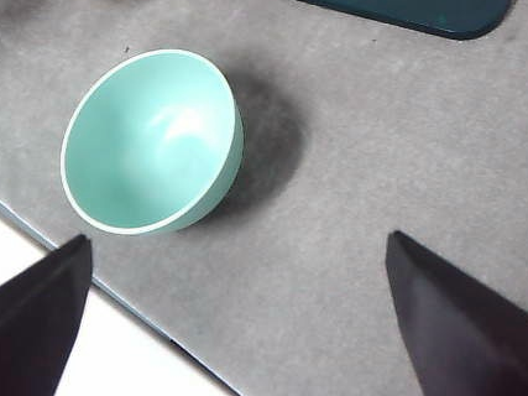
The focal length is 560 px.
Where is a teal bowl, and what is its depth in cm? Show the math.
Pixel: (152, 140)
Opposite edges: (63, 141), (242, 141)
Span in the image = 242 - 63 = 179 px
Actual span ≈ 11.6 cm
Depth = focal length × actual span / span in the image = 560 × 11.6 / 179 = 36.3 cm
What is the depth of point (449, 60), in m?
0.340
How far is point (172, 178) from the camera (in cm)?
37.7
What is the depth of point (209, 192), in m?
0.313
